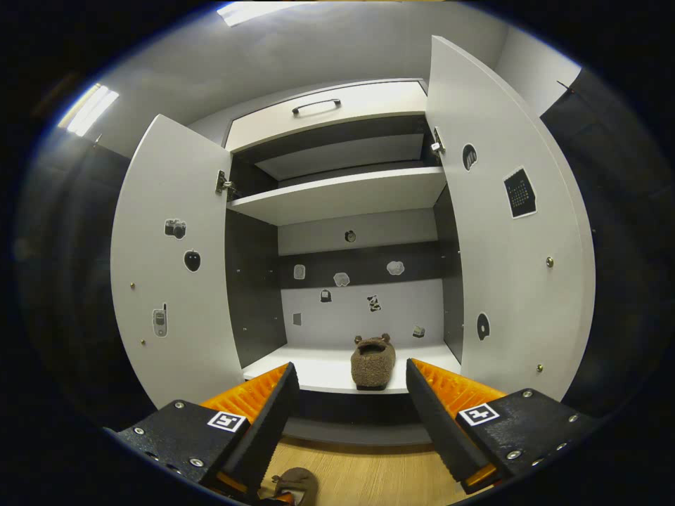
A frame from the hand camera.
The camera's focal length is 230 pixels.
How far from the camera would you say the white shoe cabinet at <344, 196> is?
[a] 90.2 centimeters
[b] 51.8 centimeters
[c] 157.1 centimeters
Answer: [b] 51.8 centimeters
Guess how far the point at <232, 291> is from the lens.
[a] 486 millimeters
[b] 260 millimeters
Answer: [a] 486 millimeters
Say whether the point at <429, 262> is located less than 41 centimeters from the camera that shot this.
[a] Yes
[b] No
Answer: [b] No
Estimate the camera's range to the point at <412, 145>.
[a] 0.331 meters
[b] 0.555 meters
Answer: [b] 0.555 meters
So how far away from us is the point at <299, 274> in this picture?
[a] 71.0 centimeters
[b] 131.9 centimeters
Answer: [a] 71.0 centimeters
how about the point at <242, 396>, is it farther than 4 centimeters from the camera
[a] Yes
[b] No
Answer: [a] Yes
